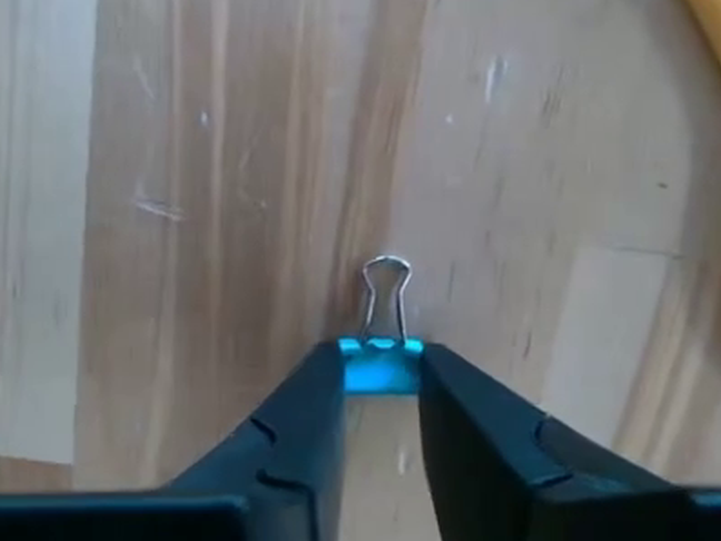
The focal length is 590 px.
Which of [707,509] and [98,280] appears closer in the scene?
[707,509]

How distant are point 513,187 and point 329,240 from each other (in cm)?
3.3

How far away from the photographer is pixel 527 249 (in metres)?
0.106

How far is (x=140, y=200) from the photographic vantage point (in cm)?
9.8

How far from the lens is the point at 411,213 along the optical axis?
10.3 cm

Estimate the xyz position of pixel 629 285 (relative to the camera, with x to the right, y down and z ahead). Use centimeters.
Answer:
(4.8, 0.3, 10.9)

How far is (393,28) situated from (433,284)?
0.143 feet

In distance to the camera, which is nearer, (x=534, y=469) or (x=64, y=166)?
(x=534, y=469)

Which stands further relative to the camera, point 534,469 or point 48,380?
point 48,380

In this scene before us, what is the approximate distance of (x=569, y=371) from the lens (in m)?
0.112

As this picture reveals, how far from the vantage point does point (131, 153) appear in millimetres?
96

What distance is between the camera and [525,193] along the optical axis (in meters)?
0.103

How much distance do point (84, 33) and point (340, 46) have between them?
0.041 meters

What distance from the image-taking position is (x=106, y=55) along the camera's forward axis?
9.2 cm

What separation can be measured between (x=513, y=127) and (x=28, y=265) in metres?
0.087

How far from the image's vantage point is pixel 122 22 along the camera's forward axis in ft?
0.299

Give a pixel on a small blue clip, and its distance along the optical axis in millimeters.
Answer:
(376, 371), 105 millimeters

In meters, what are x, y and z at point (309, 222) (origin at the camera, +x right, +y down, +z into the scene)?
(-0.009, -0.008, 0.102)
